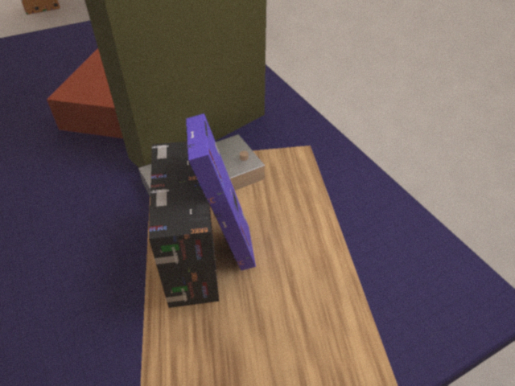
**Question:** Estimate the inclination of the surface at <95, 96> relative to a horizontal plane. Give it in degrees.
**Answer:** About 0 deg

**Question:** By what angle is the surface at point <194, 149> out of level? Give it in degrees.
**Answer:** About 13 deg

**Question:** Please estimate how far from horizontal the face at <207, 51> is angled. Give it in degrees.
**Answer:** About 90 deg

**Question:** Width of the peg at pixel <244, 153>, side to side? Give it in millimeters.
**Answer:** About 10 mm

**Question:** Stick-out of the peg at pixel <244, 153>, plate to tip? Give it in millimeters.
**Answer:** About 6 mm

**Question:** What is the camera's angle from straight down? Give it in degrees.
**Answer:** About 45 deg

